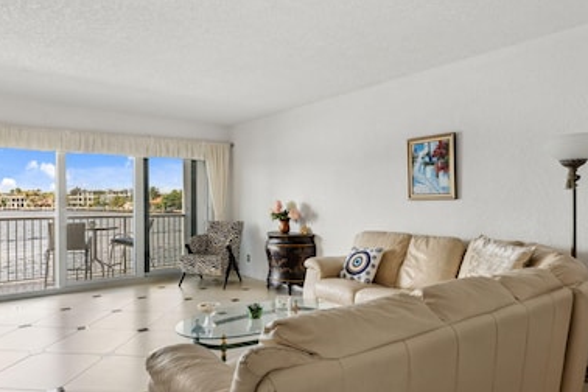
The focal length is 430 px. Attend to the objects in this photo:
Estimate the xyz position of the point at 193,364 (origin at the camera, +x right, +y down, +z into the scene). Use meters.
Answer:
(-0.35, 0.59, 1.49)

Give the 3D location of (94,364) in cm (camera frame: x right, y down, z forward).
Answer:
(-147, 124, 311)

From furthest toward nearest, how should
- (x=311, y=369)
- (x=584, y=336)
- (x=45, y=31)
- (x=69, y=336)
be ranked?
(x=69, y=336)
(x=45, y=31)
(x=584, y=336)
(x=311, y=369)

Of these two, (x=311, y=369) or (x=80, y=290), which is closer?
(x=311, y=369)

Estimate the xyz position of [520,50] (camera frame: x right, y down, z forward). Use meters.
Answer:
(1.84, -1.18, 3.52)

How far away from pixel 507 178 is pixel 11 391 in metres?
3.95

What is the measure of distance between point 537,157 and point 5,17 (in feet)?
13.2

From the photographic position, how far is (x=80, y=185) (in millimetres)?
5730

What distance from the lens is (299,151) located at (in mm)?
5660

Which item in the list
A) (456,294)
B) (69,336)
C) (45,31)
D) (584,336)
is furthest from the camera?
(69,336)

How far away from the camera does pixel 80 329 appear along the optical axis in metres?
3.95

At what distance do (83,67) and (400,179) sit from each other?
10.7 feet

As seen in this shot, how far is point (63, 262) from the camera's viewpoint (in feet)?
18.0

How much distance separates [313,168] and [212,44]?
2.38 m

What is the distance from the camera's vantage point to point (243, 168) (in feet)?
21.9

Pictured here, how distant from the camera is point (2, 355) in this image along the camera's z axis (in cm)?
329

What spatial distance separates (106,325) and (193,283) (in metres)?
2.03

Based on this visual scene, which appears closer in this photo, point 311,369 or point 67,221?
point 311,369

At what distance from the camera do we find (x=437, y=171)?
13.4 ft

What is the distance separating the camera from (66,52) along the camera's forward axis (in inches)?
140

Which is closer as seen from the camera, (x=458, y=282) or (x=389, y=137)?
(x=458, y=282)

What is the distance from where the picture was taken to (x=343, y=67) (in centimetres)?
409

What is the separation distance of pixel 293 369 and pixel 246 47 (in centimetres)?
298
